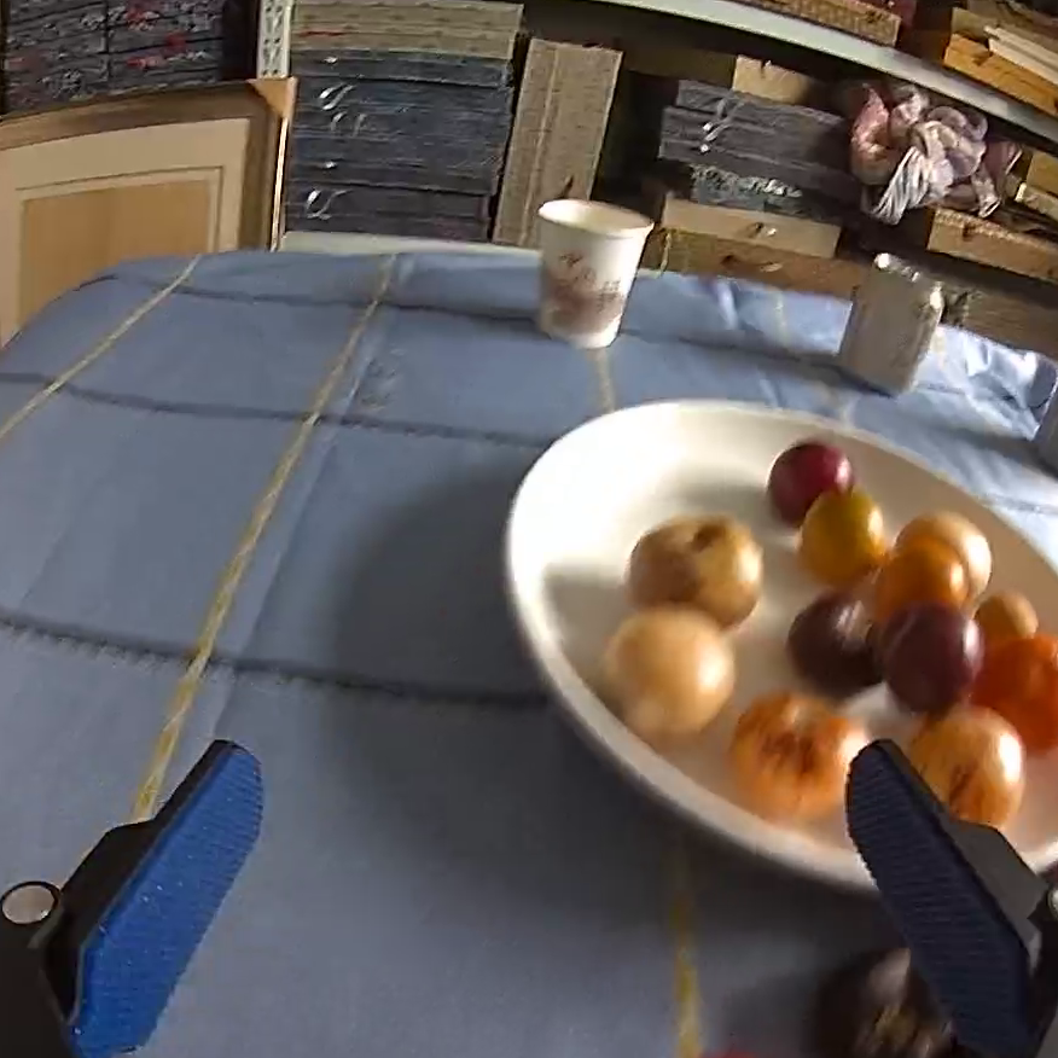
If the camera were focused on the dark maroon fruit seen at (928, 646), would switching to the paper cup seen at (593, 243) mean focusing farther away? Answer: yes
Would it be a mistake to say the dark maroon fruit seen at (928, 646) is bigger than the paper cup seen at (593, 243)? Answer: yes
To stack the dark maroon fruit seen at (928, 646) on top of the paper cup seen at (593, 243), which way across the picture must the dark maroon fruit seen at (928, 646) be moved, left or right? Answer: left
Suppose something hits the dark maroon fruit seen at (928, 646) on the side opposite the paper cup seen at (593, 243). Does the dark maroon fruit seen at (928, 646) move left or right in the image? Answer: left
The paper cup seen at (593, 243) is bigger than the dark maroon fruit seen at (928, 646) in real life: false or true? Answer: true
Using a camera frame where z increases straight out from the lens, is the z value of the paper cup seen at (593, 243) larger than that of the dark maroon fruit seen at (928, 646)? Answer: yes
